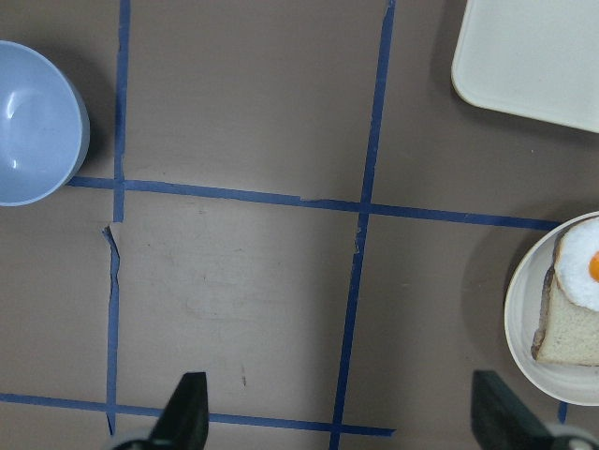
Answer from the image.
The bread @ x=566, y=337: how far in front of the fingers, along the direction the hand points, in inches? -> 10.4
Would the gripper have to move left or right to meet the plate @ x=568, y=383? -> right
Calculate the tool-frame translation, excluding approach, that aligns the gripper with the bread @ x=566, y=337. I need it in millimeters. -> right 248, down 82
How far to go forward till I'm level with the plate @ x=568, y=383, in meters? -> 0.273
